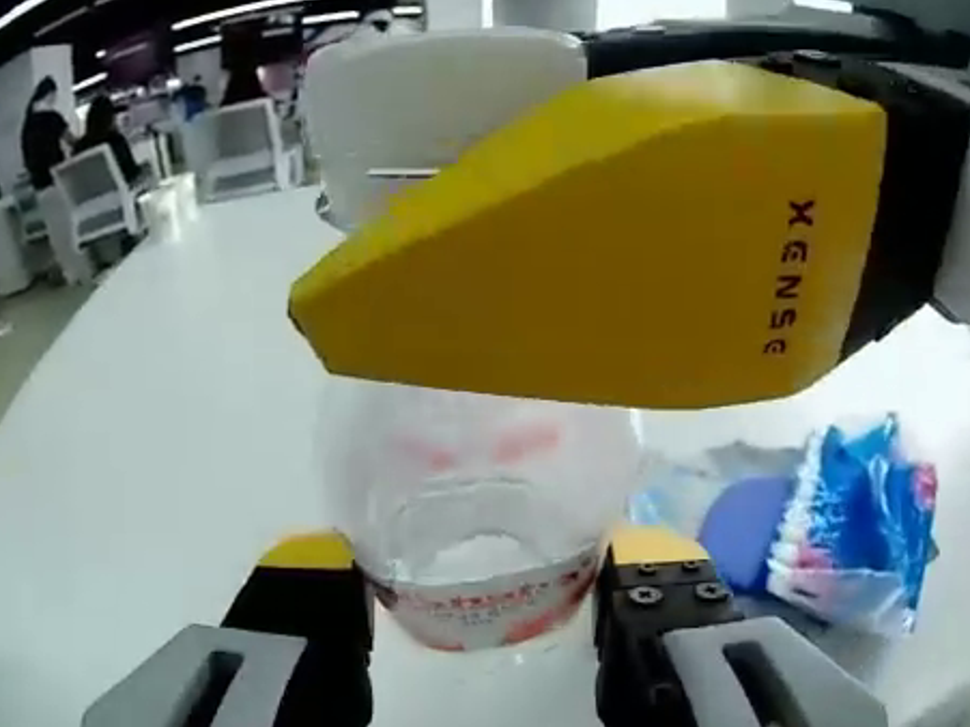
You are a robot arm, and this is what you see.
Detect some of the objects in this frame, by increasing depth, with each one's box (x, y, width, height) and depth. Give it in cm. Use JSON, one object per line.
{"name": "white chair", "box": [52, 146, 88, 101], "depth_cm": 182.7}
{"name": "white chair", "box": [181, 99, 122, 101], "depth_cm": 204.4}

